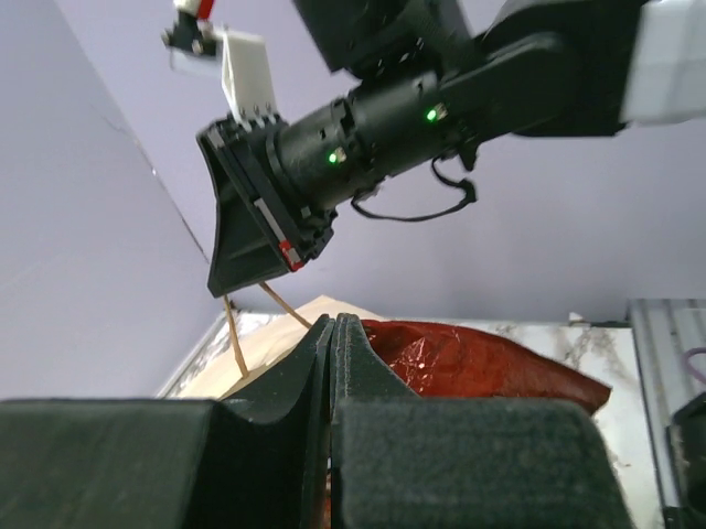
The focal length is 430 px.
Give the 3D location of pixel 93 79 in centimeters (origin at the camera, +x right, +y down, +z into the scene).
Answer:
(-41.5, -30.0, 67.3)

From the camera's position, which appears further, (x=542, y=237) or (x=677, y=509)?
(x=542, y=237)

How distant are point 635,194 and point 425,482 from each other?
60.4cm

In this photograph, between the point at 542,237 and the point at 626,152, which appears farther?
the point at 542,237

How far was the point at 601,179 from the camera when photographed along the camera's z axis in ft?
1.711

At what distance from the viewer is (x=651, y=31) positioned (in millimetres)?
164

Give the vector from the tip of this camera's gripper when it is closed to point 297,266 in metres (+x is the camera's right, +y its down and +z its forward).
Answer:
(-0.029, -0.021, 0.115)

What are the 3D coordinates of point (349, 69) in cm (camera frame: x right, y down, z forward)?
(-0.4, -10.2, 21.8)

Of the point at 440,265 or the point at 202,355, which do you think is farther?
the point at 202,355

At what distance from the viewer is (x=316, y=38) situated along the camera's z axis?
21.0 cm

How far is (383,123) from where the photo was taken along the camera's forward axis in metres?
0.220

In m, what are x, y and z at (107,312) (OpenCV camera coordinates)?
(-0.401, 0.068, 0.690)

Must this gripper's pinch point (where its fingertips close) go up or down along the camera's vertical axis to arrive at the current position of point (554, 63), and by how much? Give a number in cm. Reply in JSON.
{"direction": "up", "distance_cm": 10.2}

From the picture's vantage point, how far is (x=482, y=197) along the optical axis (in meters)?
0.589

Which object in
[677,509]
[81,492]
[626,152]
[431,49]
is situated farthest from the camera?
[626,152]

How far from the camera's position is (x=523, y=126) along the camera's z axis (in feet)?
0.641

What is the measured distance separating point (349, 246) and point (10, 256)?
474 millimetres

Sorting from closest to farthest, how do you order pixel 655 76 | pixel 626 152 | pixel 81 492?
pixel 81 492
pixel 655 76
pixel 626 152

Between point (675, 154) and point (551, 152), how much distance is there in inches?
5.09

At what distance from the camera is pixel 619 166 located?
0.505 m

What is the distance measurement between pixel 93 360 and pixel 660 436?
2.531 feet

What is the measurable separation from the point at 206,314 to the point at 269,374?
2.759 feet

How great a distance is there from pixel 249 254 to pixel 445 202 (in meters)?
0.392

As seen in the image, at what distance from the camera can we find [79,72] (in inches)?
25.83

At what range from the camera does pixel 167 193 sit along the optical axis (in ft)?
2.615

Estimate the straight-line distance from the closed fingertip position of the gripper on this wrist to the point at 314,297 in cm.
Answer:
68.5

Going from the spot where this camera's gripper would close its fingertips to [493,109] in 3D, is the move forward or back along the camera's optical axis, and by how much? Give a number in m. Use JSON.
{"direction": "forward", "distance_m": 0.045}
